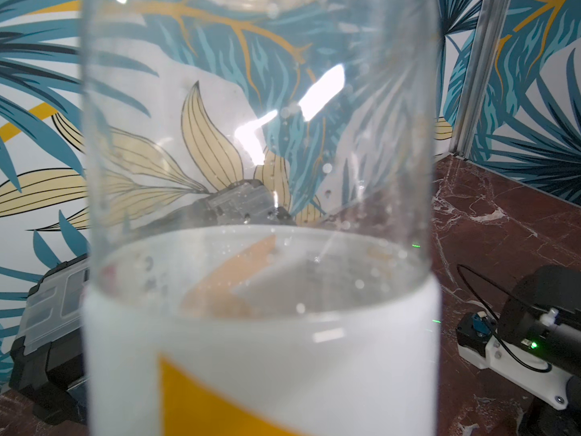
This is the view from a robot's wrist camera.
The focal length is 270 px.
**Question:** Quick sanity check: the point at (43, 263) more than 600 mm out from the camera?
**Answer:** no

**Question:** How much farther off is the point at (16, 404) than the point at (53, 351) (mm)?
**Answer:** 133 mm

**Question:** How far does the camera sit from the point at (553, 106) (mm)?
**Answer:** 611 mm

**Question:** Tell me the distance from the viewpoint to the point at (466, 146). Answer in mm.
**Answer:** 784 mm

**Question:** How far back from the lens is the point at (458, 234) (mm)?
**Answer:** 568 mm

